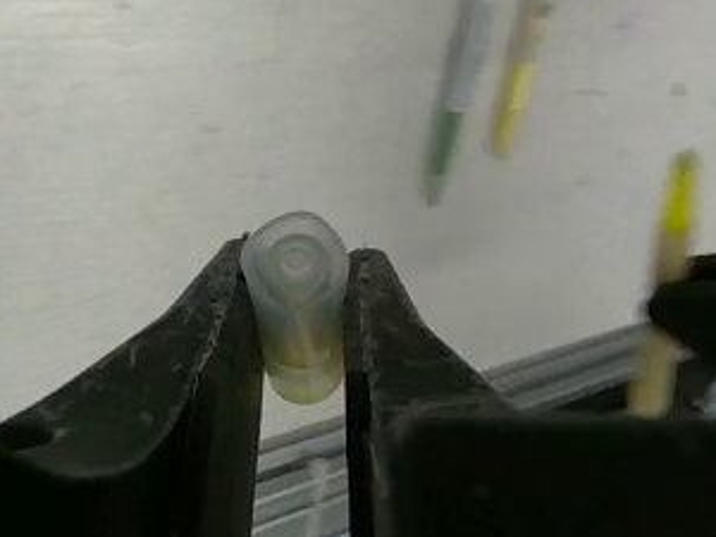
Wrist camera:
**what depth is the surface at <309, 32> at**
Around 0.330 m.

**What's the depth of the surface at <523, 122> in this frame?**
Around 0.424 m.

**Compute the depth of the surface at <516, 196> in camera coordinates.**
Around 0.448 m.

